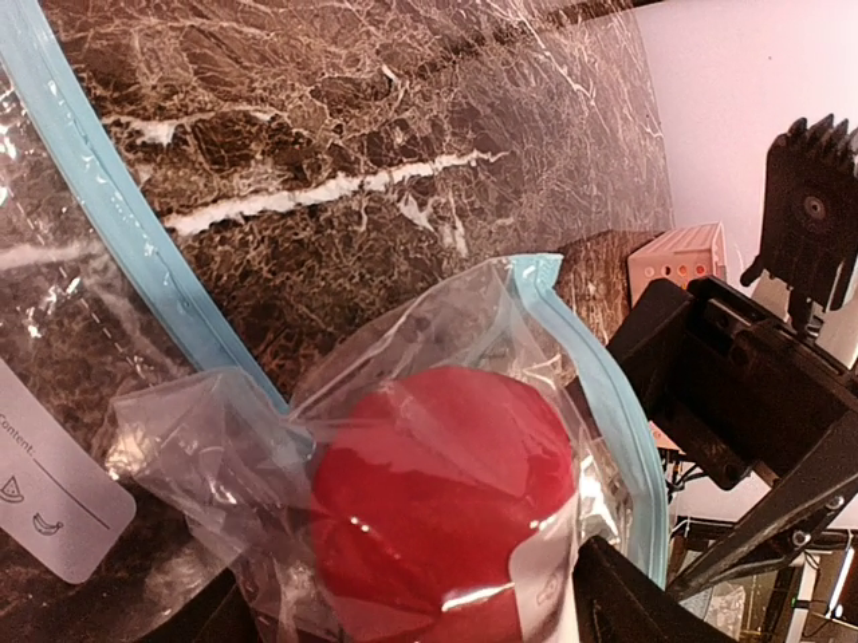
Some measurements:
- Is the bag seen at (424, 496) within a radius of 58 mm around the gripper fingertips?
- Yep.
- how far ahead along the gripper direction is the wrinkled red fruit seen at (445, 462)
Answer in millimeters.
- 6 mm.
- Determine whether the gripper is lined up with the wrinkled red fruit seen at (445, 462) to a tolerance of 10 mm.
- Nope.
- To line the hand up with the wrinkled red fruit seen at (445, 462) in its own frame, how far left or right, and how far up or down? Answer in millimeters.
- Right 3 mm, up 27 mm.
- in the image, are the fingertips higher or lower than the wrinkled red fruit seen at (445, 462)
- Lower.
